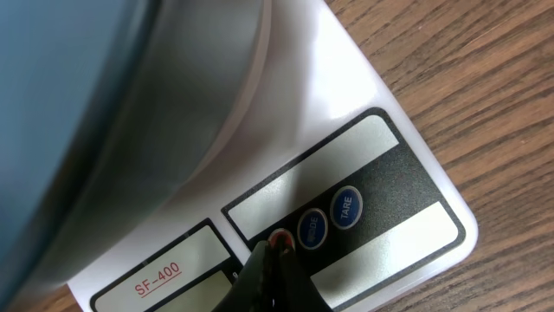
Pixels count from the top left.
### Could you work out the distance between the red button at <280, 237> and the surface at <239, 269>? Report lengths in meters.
The distance is about 0.021 m.

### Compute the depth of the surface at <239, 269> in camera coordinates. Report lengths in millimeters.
About 106 mm from the camera.

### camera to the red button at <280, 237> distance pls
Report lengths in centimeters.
Close to 10.3 cm.

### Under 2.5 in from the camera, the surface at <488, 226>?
no

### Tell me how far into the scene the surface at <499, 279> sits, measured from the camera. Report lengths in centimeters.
I'd say 10.5 cm.

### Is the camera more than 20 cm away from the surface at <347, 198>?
no

